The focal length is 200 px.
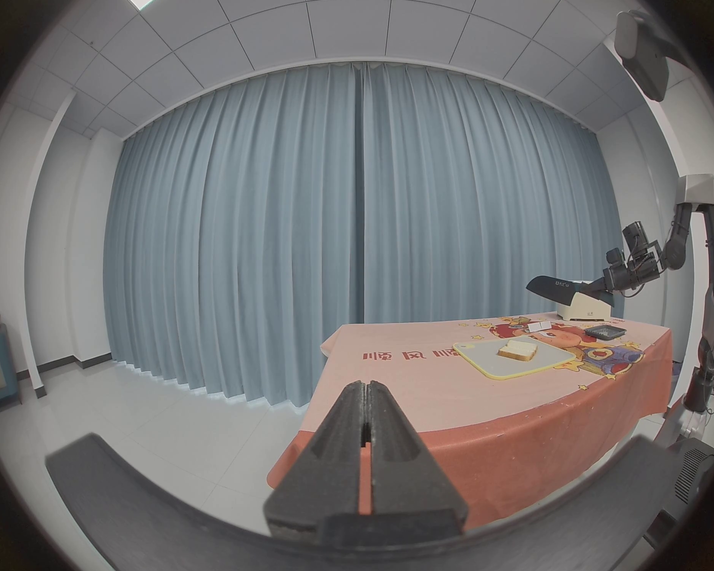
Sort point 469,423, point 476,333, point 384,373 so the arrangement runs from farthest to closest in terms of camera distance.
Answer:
point 476,333, point 384,373, point 469,423

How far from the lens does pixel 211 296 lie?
1.23 metres

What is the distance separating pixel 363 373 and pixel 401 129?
155.6 centimetres

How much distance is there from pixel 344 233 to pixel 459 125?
1274mm

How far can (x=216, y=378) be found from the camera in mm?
1266

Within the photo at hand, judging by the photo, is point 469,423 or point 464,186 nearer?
point 469,423

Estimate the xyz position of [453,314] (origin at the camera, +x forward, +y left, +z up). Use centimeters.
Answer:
(122.2, -62.8, -19.0)

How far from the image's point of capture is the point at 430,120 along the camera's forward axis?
1.18m

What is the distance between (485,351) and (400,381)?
9.41 inches

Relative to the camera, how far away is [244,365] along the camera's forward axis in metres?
1.22

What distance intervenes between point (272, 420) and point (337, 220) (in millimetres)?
1355

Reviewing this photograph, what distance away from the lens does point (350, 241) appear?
1184 millimetres

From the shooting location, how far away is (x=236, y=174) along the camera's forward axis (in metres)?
1.19

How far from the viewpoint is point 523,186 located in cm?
116.6

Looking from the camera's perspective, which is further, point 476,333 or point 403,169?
point 403,169

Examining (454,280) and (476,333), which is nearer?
(476,333)

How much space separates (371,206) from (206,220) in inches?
47.04

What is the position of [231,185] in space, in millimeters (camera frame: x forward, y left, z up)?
(1196, 904, 721)

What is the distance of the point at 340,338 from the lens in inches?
22.85

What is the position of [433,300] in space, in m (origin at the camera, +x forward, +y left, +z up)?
(1.224, -0.489, -0.095)

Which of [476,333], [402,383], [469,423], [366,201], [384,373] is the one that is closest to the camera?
[469,423]

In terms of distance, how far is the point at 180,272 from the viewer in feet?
3.98

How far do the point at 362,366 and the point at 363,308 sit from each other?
0.83 m
